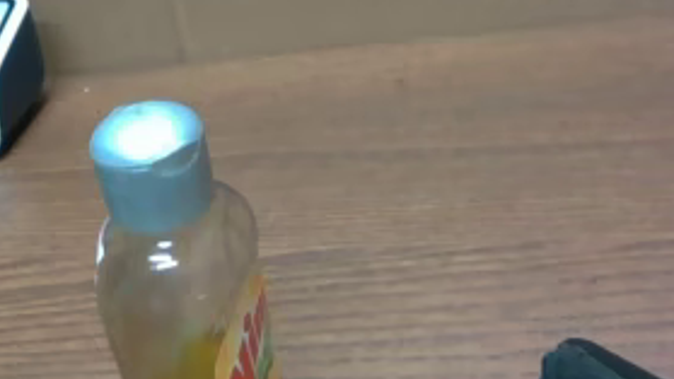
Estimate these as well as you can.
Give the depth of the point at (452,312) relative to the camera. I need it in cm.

About 37.6 centimetres.

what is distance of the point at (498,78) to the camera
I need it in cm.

Roughly 55.9 centimetres from the viewpoint.

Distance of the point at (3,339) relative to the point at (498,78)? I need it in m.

I get 0.360 metres.

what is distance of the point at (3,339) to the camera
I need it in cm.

About 38.0 centimetres from the camera.

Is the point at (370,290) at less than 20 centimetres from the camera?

no

